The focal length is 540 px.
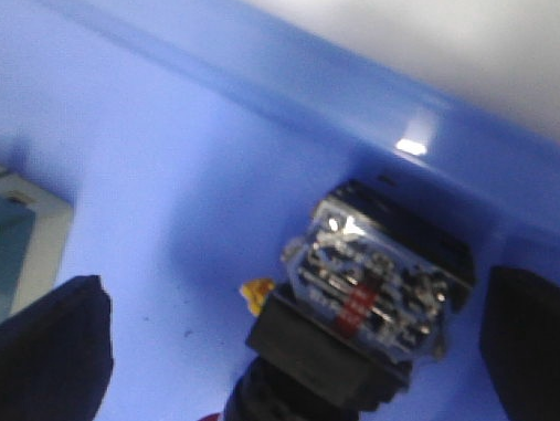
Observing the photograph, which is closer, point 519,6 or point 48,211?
point 519,6

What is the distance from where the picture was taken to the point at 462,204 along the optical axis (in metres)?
0.114

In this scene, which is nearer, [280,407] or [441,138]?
[441,138]

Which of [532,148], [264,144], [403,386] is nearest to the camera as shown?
[532,148]

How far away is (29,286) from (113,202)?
0.032m

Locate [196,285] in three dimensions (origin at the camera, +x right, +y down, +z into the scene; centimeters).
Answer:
(-2.1, 1.9, 14.1)

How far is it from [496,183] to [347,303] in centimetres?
3.3

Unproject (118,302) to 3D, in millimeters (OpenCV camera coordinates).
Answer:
(-43, 24, 149)

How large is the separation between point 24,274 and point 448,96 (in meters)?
0.113

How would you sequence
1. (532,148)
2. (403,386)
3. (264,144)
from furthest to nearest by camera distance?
1. (264,144)
2. (403,386)
3. (532,148)

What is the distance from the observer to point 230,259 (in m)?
0.136

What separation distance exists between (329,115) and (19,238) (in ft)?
0.286

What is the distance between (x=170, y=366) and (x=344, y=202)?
0.255 feet

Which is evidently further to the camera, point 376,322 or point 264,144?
point 264,144

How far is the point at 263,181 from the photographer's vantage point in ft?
0.422

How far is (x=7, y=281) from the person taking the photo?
5.48 inches

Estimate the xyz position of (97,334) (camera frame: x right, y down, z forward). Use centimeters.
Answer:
(-3.7, 2.5, 11.3)

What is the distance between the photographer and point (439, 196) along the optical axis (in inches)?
4.55

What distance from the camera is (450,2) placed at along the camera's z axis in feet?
0.360

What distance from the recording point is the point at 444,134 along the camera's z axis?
0.281 ft

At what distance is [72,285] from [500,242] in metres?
0.088

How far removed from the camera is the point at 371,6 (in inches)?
4.50

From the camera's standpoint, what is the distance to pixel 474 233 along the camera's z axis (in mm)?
116
